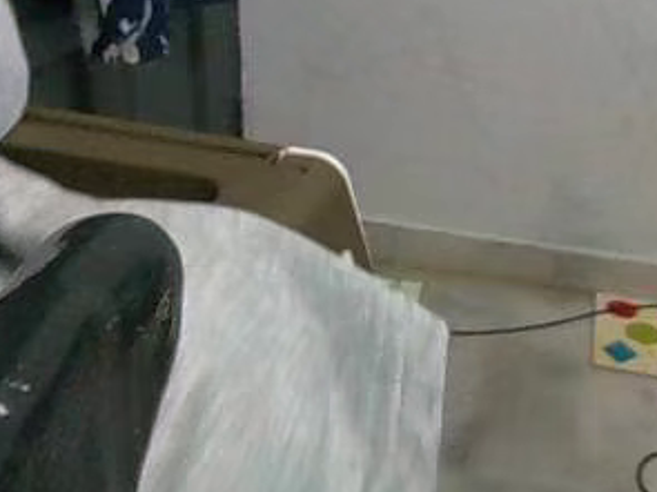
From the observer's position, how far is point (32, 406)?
0.07 meters

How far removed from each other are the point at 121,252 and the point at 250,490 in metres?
0.13

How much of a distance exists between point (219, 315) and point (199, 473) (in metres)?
0.04

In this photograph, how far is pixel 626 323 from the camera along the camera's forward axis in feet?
4.57

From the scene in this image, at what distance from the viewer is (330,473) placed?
0.786 feet

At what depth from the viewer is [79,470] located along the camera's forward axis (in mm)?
75

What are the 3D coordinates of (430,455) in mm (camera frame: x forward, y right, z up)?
(259, 29, -60)

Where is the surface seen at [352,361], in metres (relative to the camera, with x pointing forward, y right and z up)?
(0.272, 0.008, -0.034)

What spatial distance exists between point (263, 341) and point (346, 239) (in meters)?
0.14

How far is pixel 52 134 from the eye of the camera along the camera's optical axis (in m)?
0.40

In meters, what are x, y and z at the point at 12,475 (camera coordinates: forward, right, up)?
(0.064, -0.021, -0.015)

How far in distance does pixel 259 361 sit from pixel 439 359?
0.243 feet

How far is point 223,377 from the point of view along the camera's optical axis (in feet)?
0.72

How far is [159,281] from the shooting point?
96 mm

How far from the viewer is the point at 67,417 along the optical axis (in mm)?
72

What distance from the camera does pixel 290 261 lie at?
0.28 metres

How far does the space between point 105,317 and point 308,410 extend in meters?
0.16
